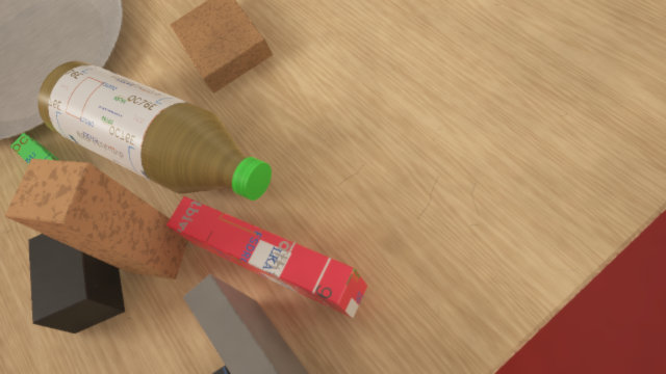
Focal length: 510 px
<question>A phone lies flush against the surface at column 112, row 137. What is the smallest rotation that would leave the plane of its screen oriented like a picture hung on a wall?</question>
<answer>Approx. 50 degrees</answer>
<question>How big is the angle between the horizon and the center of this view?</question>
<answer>Approx. 61 degrees</answer>
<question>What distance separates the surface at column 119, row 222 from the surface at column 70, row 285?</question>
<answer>Approx. 7.6cm</answer>
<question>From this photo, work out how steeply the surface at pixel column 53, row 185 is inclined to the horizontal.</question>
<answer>Approx. 0 degrees</answer>
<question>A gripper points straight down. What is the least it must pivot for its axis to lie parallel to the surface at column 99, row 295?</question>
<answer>Approx. 0 degrees</answer>
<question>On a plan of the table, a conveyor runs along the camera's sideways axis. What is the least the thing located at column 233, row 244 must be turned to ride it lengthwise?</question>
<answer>Approx. 27 degrees</answer>
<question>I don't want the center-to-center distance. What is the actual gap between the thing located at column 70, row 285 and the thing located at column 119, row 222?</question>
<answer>Approx. 0.8cm</answer>
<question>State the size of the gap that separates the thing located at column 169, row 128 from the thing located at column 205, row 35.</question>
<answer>Approx. 3.4cm</answer>
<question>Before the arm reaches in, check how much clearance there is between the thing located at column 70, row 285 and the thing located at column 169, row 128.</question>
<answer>Approx. 5.1cm</answer>
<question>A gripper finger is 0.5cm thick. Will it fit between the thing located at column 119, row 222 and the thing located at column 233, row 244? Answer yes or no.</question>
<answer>Yes</answer>
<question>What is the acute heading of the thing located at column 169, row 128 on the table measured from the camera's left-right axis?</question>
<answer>Approx. 30 degrees</answer>
